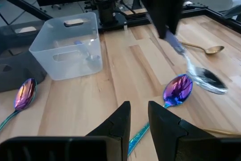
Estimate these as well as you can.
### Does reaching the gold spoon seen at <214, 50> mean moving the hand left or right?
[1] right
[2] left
[1]

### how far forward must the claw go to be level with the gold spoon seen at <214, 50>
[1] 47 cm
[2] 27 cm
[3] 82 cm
[2]

